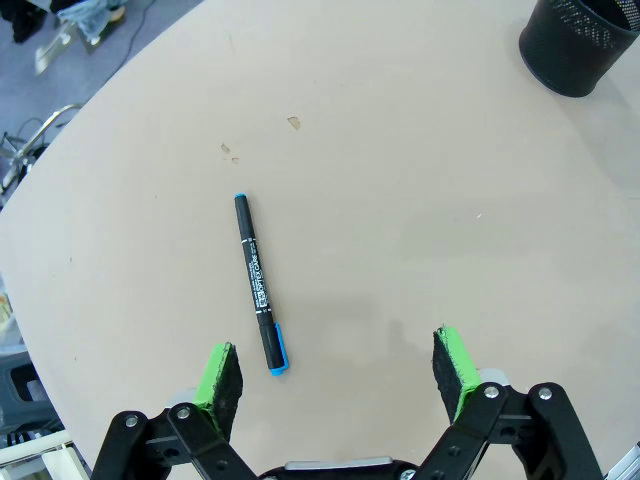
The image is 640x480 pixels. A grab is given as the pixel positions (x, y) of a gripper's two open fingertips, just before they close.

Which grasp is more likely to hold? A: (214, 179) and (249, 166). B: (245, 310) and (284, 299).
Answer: B

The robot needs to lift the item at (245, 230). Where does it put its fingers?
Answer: [[240, 288], [280, 278]]

